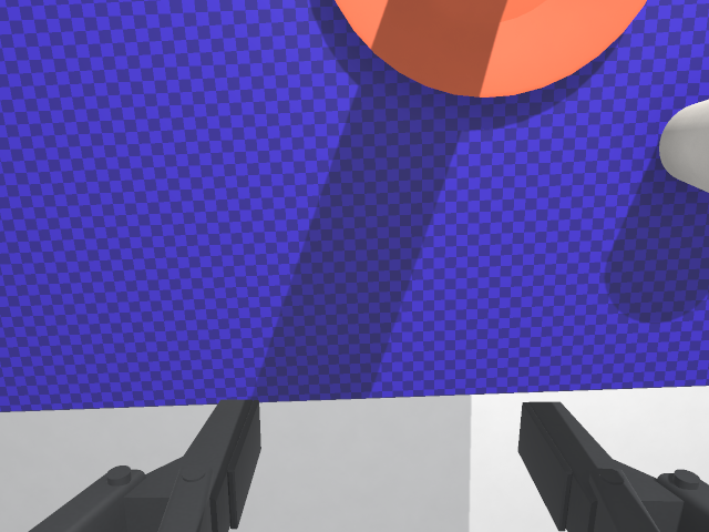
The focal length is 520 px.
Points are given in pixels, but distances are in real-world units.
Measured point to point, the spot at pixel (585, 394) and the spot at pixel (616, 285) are 0.868 m apart.
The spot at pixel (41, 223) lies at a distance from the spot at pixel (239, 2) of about 0.222 m.
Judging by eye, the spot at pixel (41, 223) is 0.402 m from the camera.
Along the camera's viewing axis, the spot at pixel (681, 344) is 0.427 m out.
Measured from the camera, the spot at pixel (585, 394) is 1.178 m away.
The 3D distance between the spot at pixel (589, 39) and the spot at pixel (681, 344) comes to 0.253 m.
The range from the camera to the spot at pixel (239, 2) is 0.363 m.
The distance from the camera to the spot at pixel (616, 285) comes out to 0.415 m.
